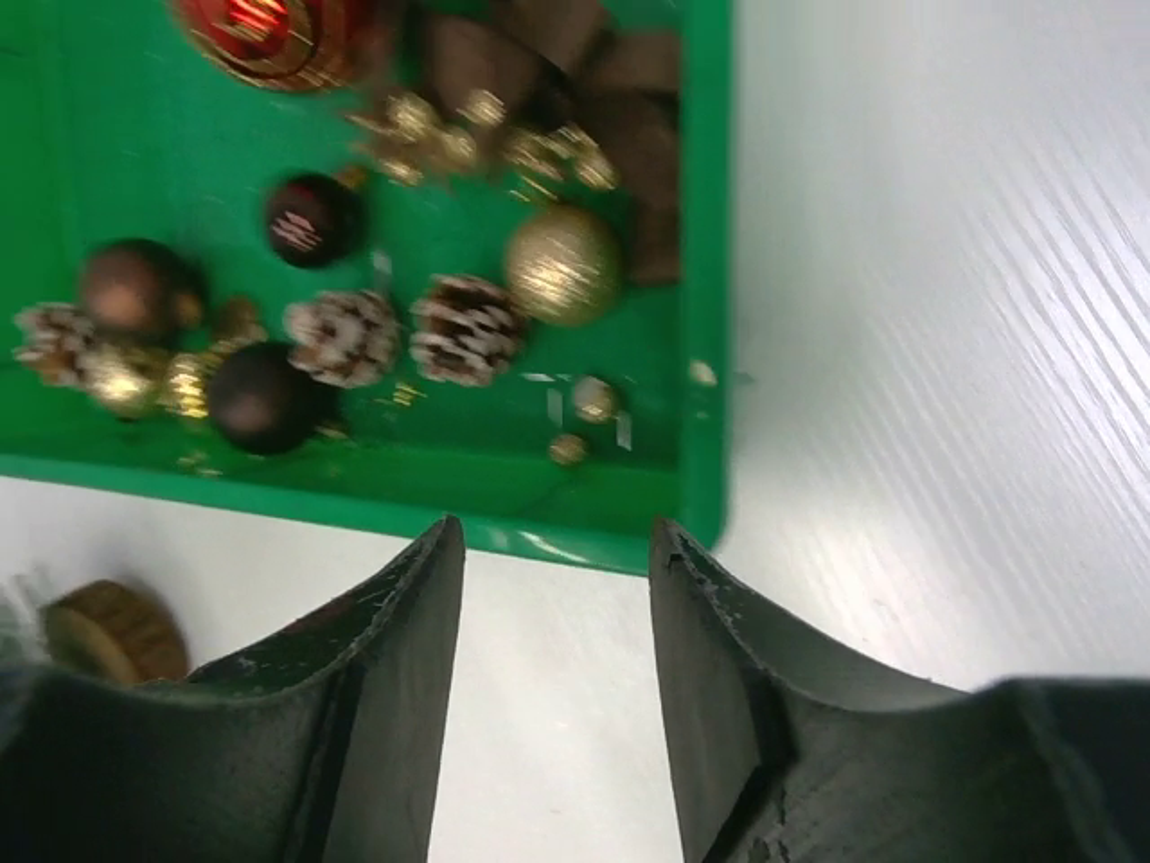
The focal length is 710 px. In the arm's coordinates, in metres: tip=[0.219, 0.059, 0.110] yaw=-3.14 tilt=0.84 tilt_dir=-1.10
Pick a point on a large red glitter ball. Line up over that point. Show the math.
Large red glitter ball: pixel (274, 44)
Spot straight below the gripper: (699, 457)
Error right in the image: about -0.123 m
Error up in the image: about 0.132 m
Image right, in the arm's axes = (cos(yaw), sin(yaw)) = (cos(-3.14), sin(-3.14)) = (-1.000, -0.002)
Image up, in the arm's axes = (-sin(yaw), cos(yaw)) = (0.002, -1.000)
Move = error right * image right + error up * image up = -0.123 * (-1.000, -0.002) + 0.132 * (0.002, -1.000) = (0.123, -0.132) m
Target = tip + move = (0.219, 0.059) + (0.123, -0.132) = (0.342, -0.073) m
Length of the move = sqrt(0.123^2 + (-0.132)^2) = 0.180 m
Lined up already (within 0.02 m)? 0.180 >= 0.02, so no
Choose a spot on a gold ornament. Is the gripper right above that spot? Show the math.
Gold ornament: pixel (565, 259)
Spot straight below the gripper: (699, 457)
Error right in the image: about -0.032 m
Error up in the image: about 0.064 m
Image right, in the arm's axes = (cos(yaw), sin(yaw)) = (cos(-3.14), sin(-3.14)) = (-1.000, -0.002)
Image up, in the arm's axes = (-sin(yaw), cos(yaw)) = (0.002, -1.000)
Move = error right * image right + error up * image up = -0.032 * (-1.000, -0.002) + 0.064 * (0.002, -1.000) = (0.032, -0.064) m
Target = tip + move = (0.219, 0.059) + (0.032, -0.064) = (0.251, -0.005) m
Length of the move = sqrt(0.032^2 + (-0.064)^2) = 0.072 m
Lined up (within 0.02 m)? 0.072 >= 0.02, so no
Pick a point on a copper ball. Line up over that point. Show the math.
Copper ball: pixel (137, 286)
Spot straight below the gripper: (699, 457)
Error right in the image: about -0.231 m
Error up in the image: about 0.060 m
Image right, in the arm's axes = (cos(yaw), sin(yaw)) = (cos(-3.14), sin(-3.14)) = (-1.000, -0.002)
Image up, in the arm's axes = (-sin(yaw), cos(yaw)) = (0.002, -1.000)
Move = error right * image right + error up * image up = -0.231 * (-1.000, -0.002) + 0.060 * (0.002, -1.000) = (0.231, -0.060) m
Target = tip + move = (0.219, 0.059) + (0.231, -0.060) = (0.450, -0.001) m
Length of the move = sqrt(0.231^2 + (-0.060)^2) = 0.239 m
Lined up already (within 0.02 m)? 0.239 >= 0.02, so no
